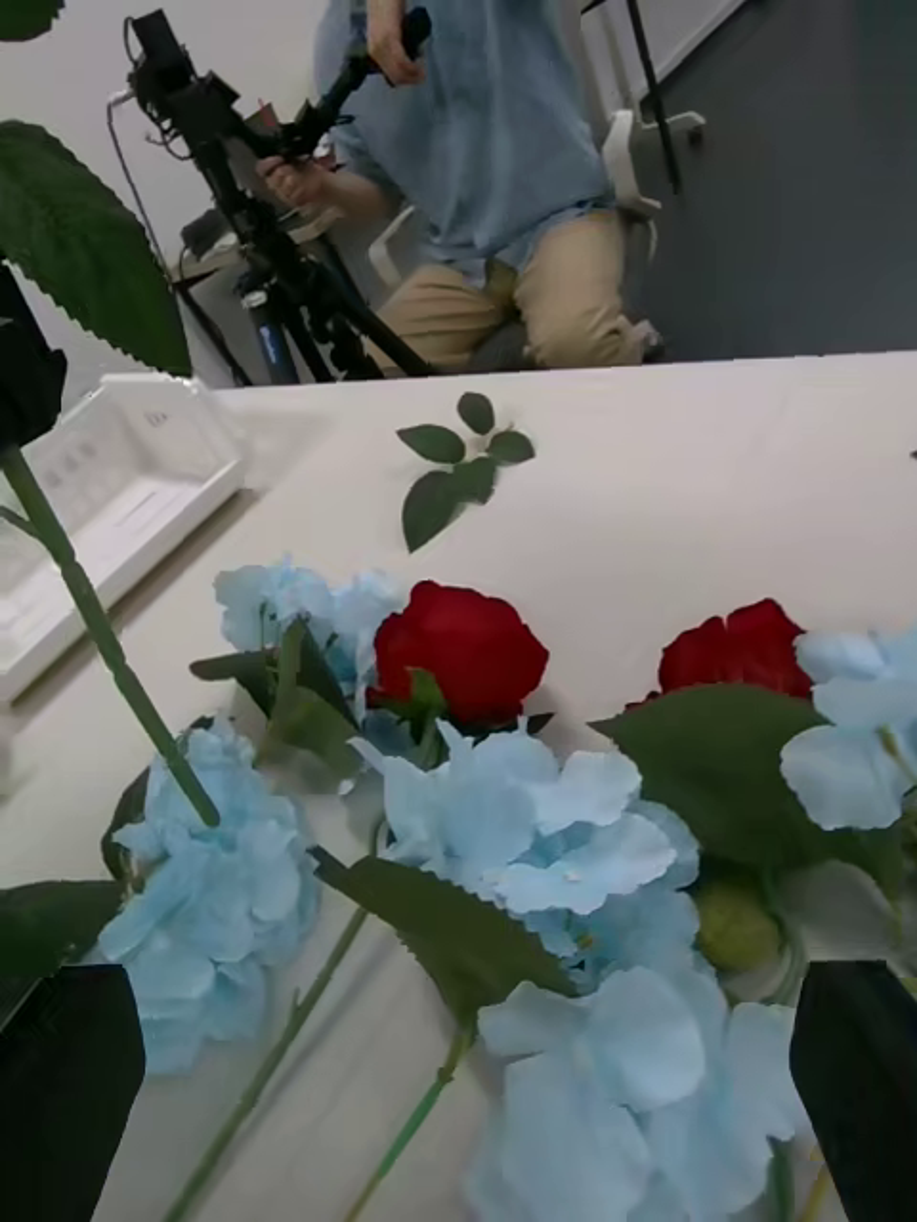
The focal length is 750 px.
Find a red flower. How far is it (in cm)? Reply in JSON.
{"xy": [482, 659], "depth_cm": 35.9}
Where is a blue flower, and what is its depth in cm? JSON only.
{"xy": [199, 944], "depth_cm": 32.1}
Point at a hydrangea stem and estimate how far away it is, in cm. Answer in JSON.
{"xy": [419, 1117], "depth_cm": 27.7}
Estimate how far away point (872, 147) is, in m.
2.304
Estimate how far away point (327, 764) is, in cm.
42.4
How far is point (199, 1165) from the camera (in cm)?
30.5
